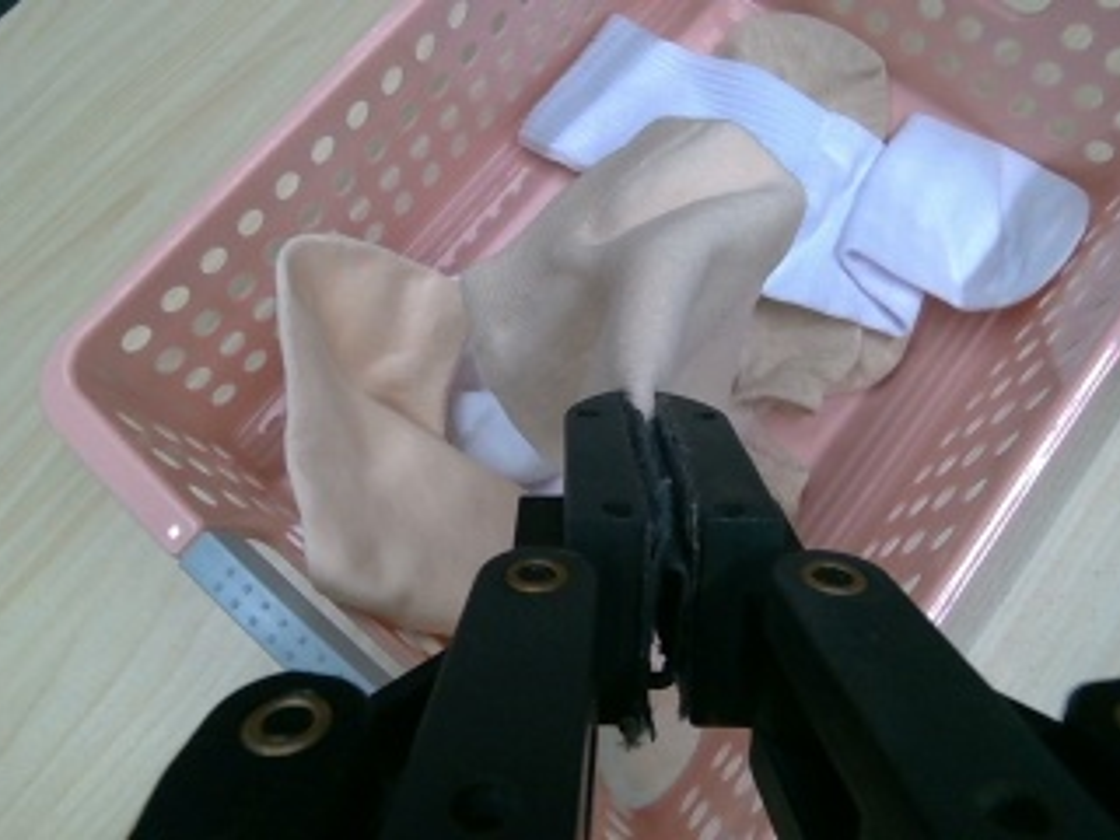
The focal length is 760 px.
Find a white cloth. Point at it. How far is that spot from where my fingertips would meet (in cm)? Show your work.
Where the fingertips would meet: at (638, 471), depth ≈ 11.4 cm
White cloth: at (967, 218), depth ≈ 26.9 cm
Ahead = object depth − fingertip depth = 26.9 − 11.4 = 15.5 cm
Right of the fingertips ≈ 13.0 cm
Down from the fingertips ≈ -7.9 cm
Straight-line distance = √(ahead² + right² + down²) = √(15.5² + 13.0² + (-7.9)²) = 21.7 cm
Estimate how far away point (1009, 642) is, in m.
0.24
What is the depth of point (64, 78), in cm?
32.0
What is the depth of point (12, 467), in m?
0.27
